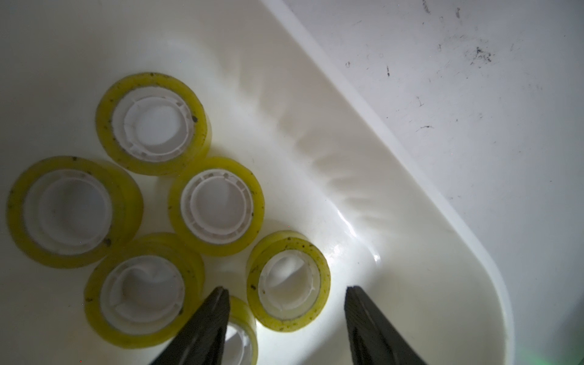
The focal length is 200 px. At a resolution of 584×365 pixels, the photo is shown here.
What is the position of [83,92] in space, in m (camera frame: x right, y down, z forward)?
(-0.111, -0.044, 0.110)

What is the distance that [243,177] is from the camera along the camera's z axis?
110 millimetres

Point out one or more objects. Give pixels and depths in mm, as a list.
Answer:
- tape rolls (216, 207): 114 mm

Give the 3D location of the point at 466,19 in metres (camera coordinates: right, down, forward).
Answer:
(0.144, -0.122, 0.166)

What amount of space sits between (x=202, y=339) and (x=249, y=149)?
88 millimetres

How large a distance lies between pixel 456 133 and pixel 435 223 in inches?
4.52

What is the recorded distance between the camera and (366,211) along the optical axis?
0.417 feet

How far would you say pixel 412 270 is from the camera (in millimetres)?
124

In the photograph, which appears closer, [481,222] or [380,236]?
[380,236]

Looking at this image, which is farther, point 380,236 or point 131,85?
point 380,236

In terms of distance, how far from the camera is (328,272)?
11.9cm

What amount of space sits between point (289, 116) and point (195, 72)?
63 mm

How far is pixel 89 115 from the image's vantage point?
111mm

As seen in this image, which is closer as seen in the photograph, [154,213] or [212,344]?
[212,344]

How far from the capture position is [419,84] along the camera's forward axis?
0.156 m

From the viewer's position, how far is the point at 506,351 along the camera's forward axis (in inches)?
3.33

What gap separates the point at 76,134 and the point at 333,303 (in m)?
0.178

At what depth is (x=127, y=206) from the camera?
0.100m
